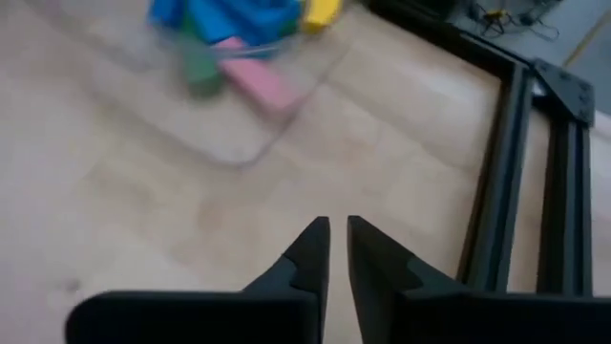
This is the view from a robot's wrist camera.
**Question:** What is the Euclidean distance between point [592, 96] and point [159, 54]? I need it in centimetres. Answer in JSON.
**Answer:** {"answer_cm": 37.5}

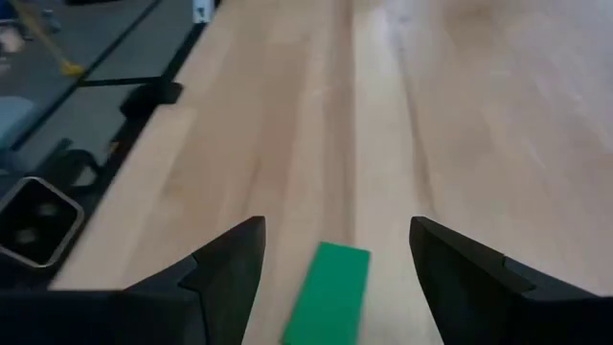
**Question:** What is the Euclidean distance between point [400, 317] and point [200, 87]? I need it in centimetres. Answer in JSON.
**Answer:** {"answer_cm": 25.9}

